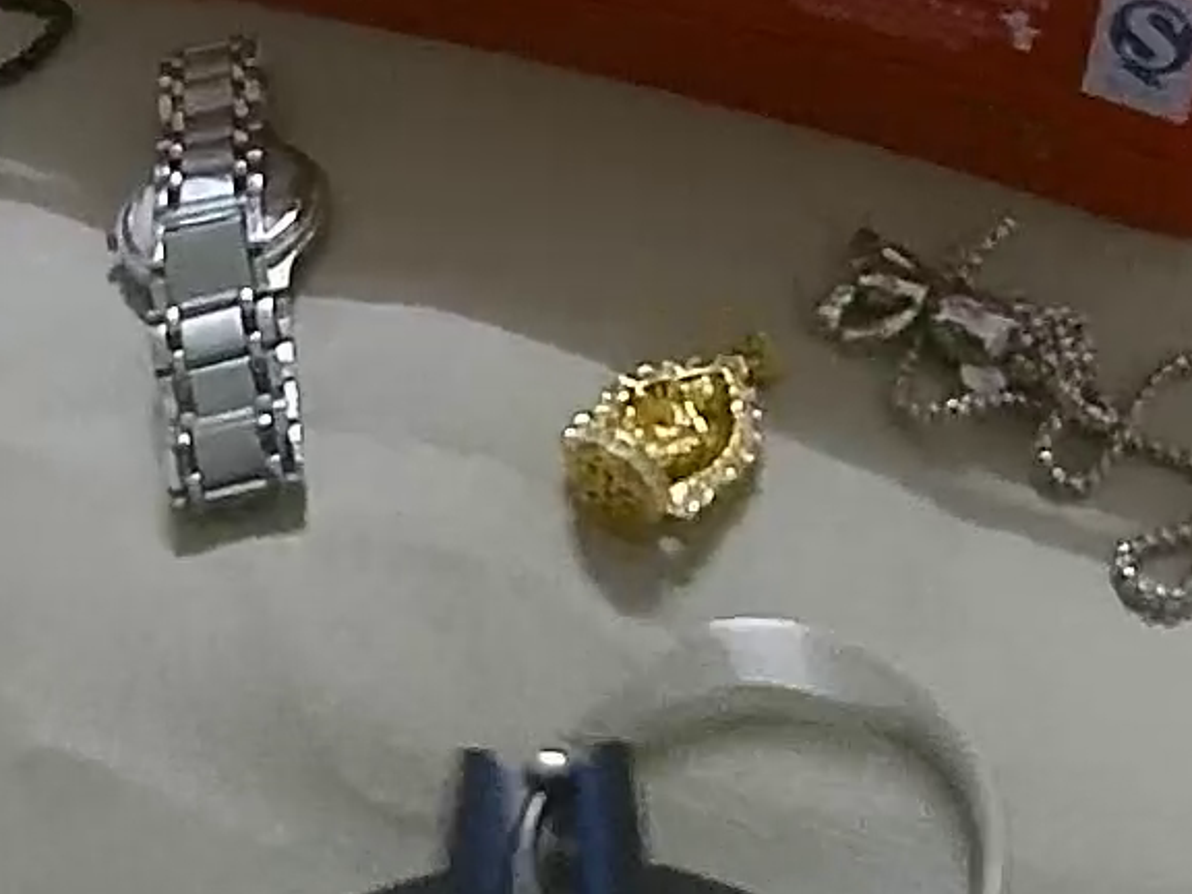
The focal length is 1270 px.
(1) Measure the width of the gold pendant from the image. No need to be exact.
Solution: 24 mm
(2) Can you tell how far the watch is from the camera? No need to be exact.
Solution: 160 mm
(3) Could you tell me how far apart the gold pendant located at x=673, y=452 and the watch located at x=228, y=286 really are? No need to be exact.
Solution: 62 mm
